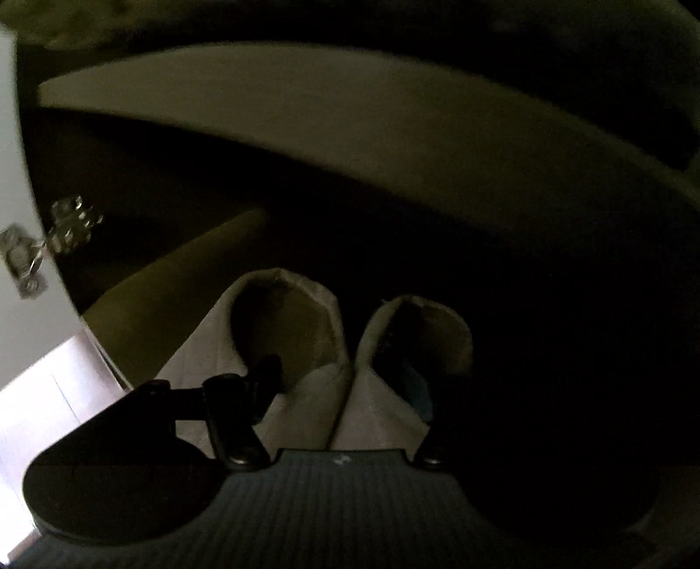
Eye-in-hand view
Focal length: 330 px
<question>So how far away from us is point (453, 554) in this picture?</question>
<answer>3.4 centimeters</answer>
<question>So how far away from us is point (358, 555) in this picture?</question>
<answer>3.6 centimeters</answer>
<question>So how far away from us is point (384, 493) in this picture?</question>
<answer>4.9 centimeters</answer>
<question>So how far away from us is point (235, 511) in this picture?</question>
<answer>4.2 centimeters</answer>
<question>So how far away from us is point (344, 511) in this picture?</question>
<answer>4.4 centimeters</answer>
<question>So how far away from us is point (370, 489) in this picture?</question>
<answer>5.0 centimeters</answer>
